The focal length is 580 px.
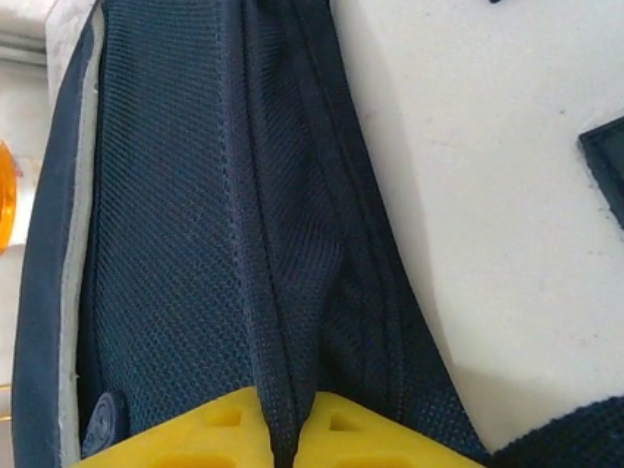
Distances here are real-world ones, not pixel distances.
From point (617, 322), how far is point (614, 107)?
3.1 cm

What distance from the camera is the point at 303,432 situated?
7.8cm

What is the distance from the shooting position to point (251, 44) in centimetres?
11.1

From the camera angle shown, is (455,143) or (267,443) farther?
(455,143)

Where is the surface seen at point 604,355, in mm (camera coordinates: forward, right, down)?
(81, 40, 16)

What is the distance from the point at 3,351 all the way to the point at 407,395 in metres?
0.667

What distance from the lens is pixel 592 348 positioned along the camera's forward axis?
3.24 inches

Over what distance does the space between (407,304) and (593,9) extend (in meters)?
0.057

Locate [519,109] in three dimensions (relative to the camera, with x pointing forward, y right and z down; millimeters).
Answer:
(95, 34, -21)

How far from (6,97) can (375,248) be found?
0.741 metres

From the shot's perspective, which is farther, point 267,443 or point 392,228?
point 392,228

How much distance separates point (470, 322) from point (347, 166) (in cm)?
3.7

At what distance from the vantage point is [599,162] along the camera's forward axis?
3.32 inches

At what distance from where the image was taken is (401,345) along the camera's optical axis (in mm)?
101

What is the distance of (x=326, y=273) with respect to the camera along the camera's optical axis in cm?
9.7

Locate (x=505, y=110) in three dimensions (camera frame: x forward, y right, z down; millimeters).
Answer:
(97, 32, -21)

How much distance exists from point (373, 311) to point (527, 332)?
25mm

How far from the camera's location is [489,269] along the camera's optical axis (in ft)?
0.308

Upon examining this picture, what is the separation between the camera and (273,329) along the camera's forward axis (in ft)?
0.280

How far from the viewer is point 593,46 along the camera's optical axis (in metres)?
0.090
